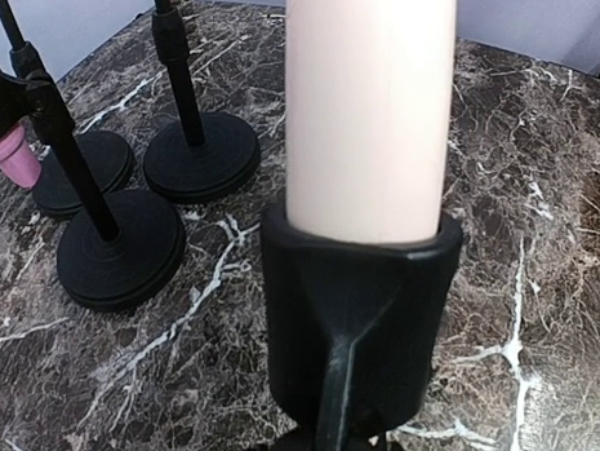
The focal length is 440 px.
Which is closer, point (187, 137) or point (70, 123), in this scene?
point (70, 123)

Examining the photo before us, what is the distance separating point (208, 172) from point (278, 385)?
0.985 ft

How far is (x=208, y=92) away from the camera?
1.542ft

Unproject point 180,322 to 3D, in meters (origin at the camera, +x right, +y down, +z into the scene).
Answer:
(-0.085, 0.068, 0.300)

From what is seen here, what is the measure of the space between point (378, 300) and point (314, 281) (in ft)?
0.04

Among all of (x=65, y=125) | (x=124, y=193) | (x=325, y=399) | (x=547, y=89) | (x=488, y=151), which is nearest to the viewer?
(x=325, y=399)

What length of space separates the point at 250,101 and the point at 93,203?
0.727 ft

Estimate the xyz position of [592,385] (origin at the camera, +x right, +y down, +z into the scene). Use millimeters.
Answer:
(201, 110, 244)

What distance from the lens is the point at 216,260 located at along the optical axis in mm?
331

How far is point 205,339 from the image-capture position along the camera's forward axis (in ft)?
0.95

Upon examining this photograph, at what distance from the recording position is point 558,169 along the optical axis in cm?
37.0

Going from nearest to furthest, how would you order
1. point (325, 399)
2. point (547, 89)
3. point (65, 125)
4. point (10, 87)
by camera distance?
point (325, 399) < point (10, 87) < point (65, 125) < point (547, 89)

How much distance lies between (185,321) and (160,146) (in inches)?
6.80

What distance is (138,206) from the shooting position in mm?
347

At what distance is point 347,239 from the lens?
0.08 metres

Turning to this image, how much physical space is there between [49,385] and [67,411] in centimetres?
2.6

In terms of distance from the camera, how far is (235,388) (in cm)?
26.8

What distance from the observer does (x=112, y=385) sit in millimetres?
271

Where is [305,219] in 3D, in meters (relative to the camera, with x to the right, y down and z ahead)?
(0.001, -0.001, 0.079)

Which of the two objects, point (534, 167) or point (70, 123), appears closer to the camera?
point (70, 123)

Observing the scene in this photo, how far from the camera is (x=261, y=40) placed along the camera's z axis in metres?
0.54

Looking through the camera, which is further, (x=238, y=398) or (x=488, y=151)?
(x=488, y=151)
